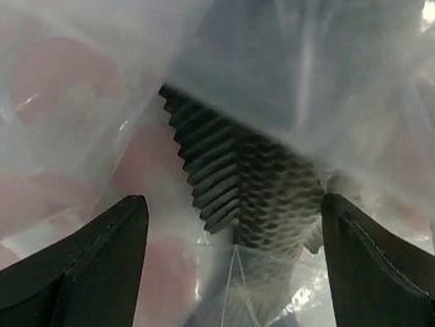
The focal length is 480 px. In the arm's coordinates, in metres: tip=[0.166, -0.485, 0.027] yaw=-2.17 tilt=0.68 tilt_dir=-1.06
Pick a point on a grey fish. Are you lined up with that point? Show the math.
Grey fish: at (243, 175)
Spot straight below the gripper: (228, 201)
Offset right in the image ~ 0.004 m
Offset up in the image ~ 0.009 m
Image right, in the arm's axes = (cos(yaw), sin(yaw)) = (cos(-2.17), sin(-2.17)) = (-0.564, -0.826)
Image up, in the arm's axes = (-sin(yaw), cos(yaw)) = (0.826, -0.564)
Move = offset right * image right + offset up * image up = 0.004 * (-0.564, -0.826) + 0.009 * (0.826, -0.564) = (0.005, -0.008) m
Target = tip + move = (0.166, -0.485) + (0.005, -0.008) = (0.171, -0.493) m
Distance to move = sqrt(0.005**2 + (-0.008)**2) = 0.009 m
Lined up (within 0.02 m)? 0.009 < 0.02, so yes
